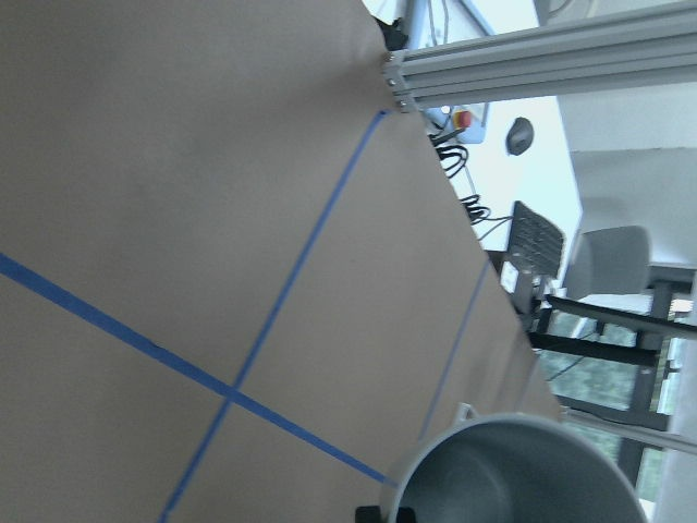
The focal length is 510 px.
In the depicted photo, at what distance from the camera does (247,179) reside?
434mm

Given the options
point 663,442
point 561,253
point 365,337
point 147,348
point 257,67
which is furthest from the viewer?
point 561,253

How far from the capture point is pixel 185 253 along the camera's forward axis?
0.393m

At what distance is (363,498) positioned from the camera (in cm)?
63.9

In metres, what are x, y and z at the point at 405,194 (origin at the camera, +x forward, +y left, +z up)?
(0.639, -0.071, 0.088)

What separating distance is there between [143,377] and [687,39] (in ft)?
1.638

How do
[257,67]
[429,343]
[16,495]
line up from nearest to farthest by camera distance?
[16,495]
[257,67]
[429,343]

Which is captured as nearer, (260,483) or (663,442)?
(260,483)

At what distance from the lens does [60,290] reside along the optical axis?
0.322 metres

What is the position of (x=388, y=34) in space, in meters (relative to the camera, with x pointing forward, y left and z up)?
(0.690, -0.053, 0.313)

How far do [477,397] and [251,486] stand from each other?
0.541 meters

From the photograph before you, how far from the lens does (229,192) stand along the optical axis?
0.421m

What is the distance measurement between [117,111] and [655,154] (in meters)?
2.351

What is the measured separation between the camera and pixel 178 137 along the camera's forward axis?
14.89 inches

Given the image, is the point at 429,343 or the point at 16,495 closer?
the point at 16,495

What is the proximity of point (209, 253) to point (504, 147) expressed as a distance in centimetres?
90.5

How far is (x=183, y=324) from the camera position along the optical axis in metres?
0.398

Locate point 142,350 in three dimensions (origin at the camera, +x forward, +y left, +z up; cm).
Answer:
(37.2, 15.2, -6.3)

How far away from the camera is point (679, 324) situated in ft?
3.008

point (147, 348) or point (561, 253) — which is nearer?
point (147, 348)

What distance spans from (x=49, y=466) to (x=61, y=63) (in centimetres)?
25.6

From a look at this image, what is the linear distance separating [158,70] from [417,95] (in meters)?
0.304

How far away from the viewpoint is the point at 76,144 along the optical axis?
32.1 centimetres
